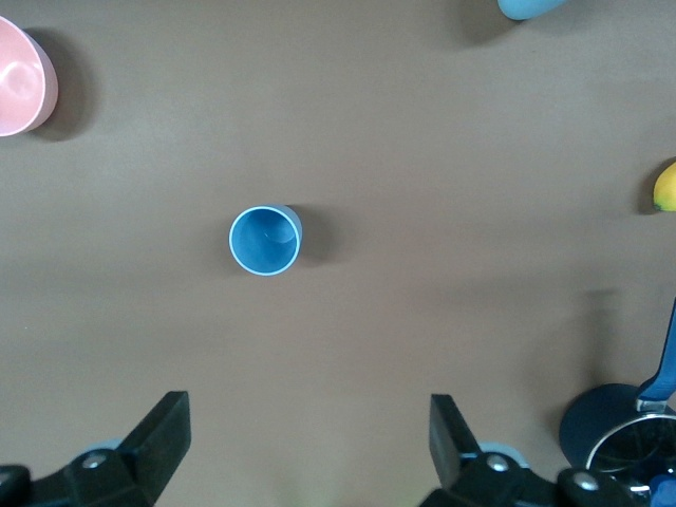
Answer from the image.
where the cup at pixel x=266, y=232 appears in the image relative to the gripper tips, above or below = above
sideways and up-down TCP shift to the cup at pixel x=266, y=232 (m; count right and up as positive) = -0.087, 0.044
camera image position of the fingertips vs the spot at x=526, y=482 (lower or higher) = higher
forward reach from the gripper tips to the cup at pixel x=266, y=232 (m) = 0.405
